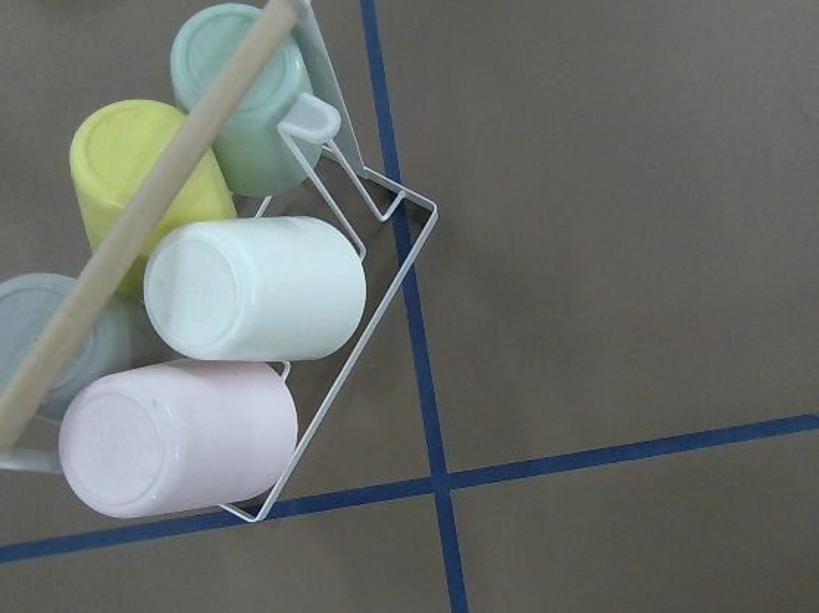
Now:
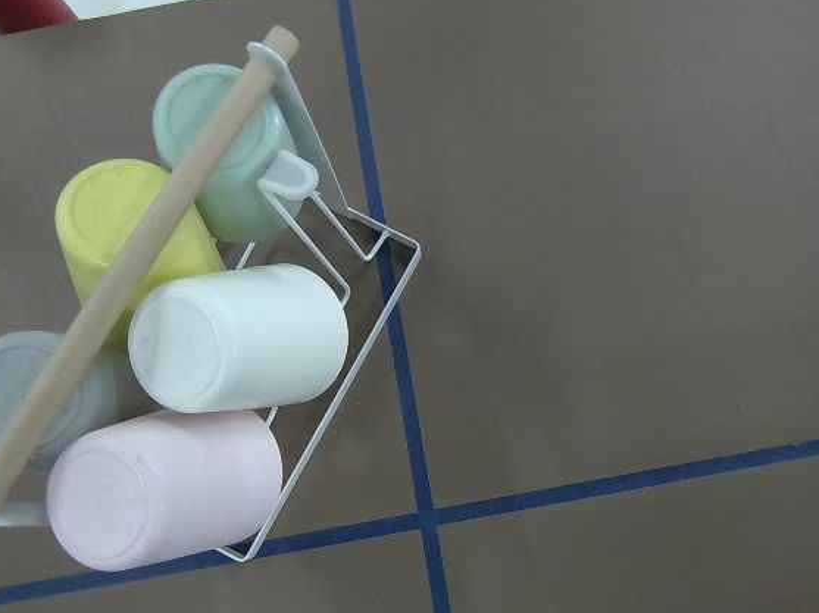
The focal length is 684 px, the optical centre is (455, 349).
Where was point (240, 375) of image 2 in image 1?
[258, 322]
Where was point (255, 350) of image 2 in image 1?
[273, 297]
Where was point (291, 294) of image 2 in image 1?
[310, 244]
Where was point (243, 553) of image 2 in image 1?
[253, 514]
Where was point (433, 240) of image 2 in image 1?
[449, 202]
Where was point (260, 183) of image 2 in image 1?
[280, 126]
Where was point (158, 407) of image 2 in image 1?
[172, 356]
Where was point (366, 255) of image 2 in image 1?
[382, 215]
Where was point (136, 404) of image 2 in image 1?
[149, 357]
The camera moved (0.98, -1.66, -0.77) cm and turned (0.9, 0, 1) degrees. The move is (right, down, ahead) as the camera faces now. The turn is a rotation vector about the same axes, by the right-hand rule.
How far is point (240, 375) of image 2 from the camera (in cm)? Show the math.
In image 1: (258, 322)
Lens distortion: small
Without the rotation = (258, 322) rotated by (-0.9, 0, -1) degrees = (258, 336)
Shift in y = 336 - 375 = -39 px
Pixels from centre = 336 - 349 = -13 px
Depth = (focal length * move down - pixels from centre * move ahead) / shift = (684 * (-1.66) - (-13) * (-0.77)) / (-39) = (-1135.44 - 10.01) / (-39) = -1145.45 / (-39) = 29.4 cm
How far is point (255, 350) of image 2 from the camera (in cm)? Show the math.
In image 1: (273, 297)
Lens distortion: small
Without the rotation = (273, 297) rotated by (-0.9, 0, -1) degrees = (272, 311)
Shift in y = 311 - 350 = -39 px
Pixels from centre = 311 - 349 = -38 px
Depth = (focal length * move down - pixels from centre * move ahead) / shift = (684 * (-1.66) - (-38) * (-0.77)) / (-39) = (-1135.44 - 29.26) / (-39) = -1164.7 / (-39) = 29.9 cm
